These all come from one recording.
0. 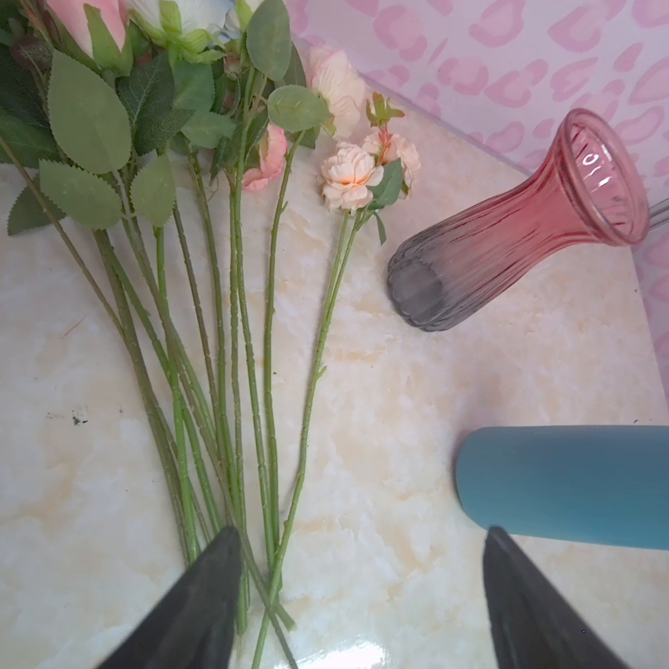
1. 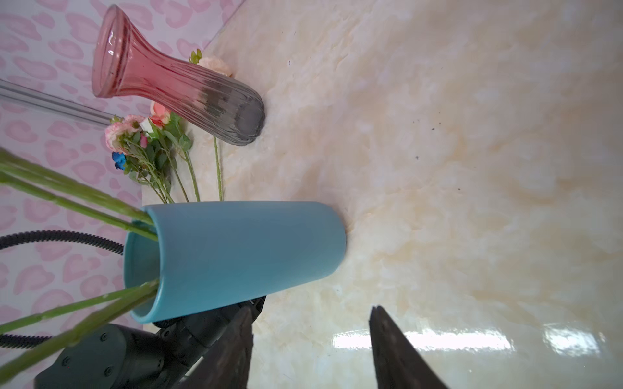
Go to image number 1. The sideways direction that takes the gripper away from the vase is right.
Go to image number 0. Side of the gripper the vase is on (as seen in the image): right
